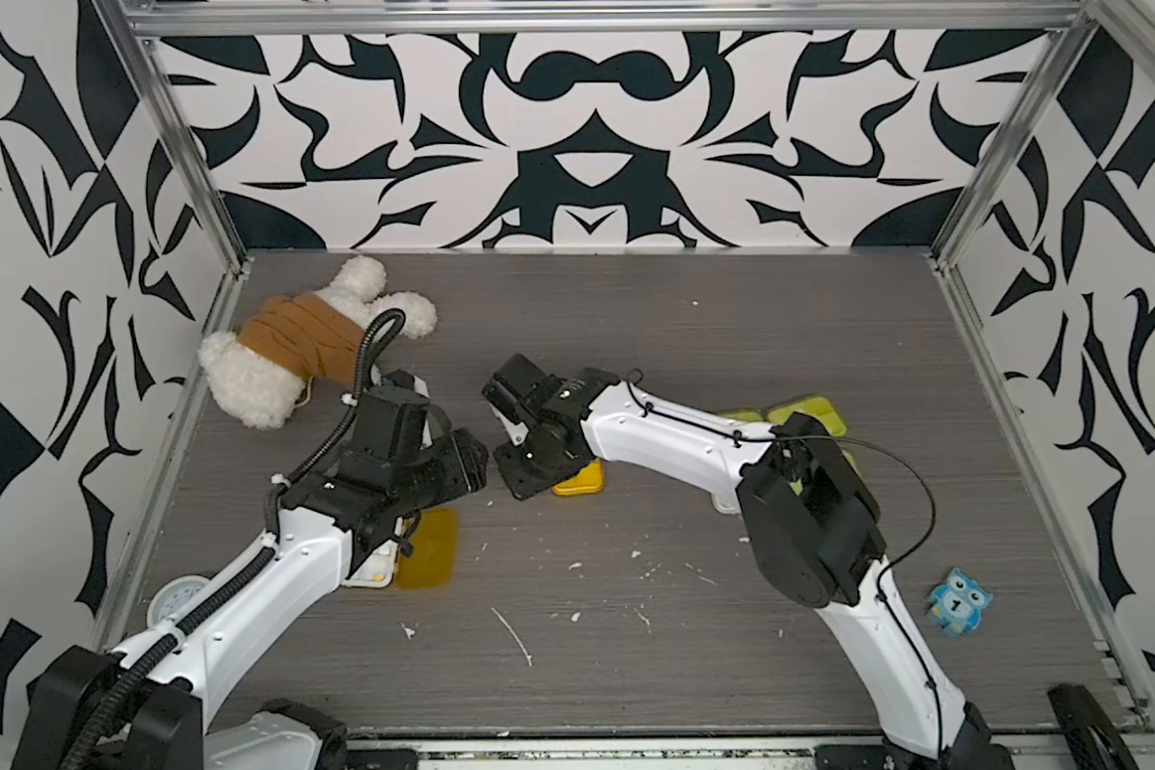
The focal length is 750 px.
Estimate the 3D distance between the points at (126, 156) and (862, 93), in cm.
98.9
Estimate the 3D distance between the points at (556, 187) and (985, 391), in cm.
70.4
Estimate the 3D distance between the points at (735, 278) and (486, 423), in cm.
50.7
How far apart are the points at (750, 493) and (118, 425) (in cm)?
81.0
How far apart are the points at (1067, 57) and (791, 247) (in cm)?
45.5
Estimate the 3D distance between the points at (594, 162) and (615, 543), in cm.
56.7
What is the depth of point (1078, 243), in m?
0.971
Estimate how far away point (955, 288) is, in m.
1.264
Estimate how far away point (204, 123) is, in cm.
107.9
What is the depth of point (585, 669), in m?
0.835
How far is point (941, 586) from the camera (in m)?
0.880
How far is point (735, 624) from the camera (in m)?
0.865
